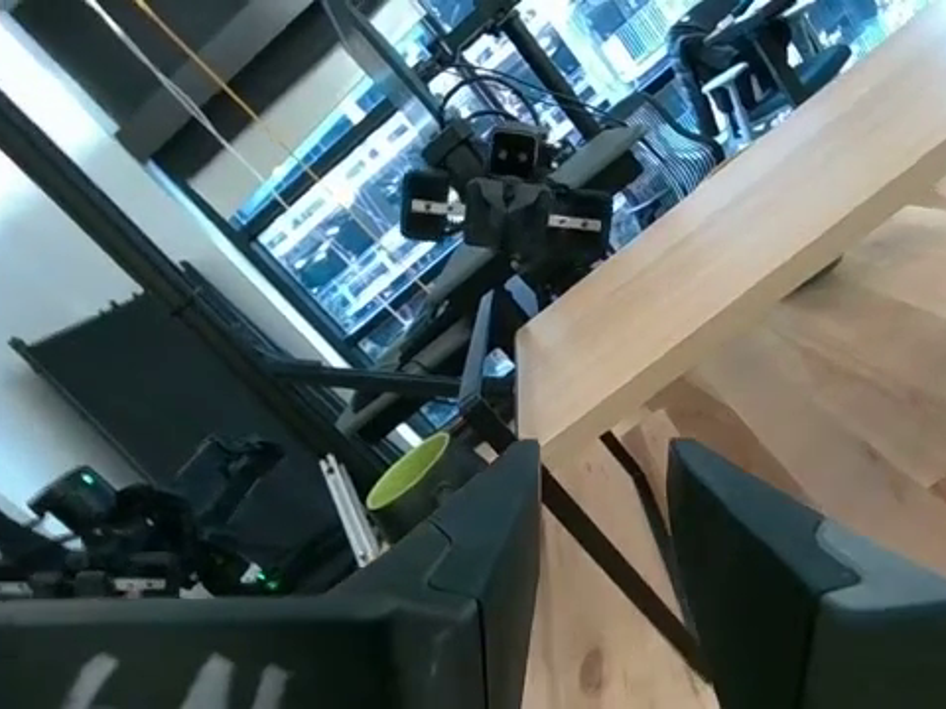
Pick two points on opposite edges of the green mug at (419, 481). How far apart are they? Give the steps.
True size ≈ 8.8 cm
Edge pixels: (375, 520), (461, 446)
Apparent size = √((461 − 375)² + (520 − 446)²) = 113 px
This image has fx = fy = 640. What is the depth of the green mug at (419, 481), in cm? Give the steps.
Depth = focal length × true size ÷ apparent size = 640 × 8.8 ÷ 113 = 49.8 cm
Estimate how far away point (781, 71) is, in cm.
292.4
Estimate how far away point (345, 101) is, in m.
3.35
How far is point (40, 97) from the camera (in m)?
3.05
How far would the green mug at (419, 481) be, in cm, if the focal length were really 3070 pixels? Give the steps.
Depth = focal length × true size ÷ apparent size = 3070 × 8.8 ÷ 113 = 239.1 cm
